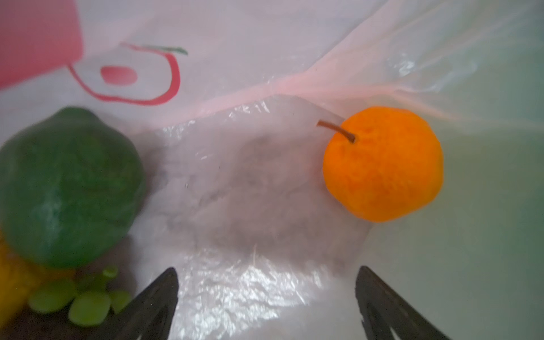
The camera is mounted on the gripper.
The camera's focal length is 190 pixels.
Which appears later when sweeping across the photo from left to right, the dark green fruit located at (72, 176) or the orange fruit located at (384, 171)?
(A) the dark green fruit
(B) the orange fruit
Answer:
B
If I put my fingers on the left side of the dark green fruit located at (72, 176), from the camera's view, are they between the dark green fruit located at (72, 176) and the orange fruit located at (384, 171)?
(A) no
(B) yes
Answer:
A
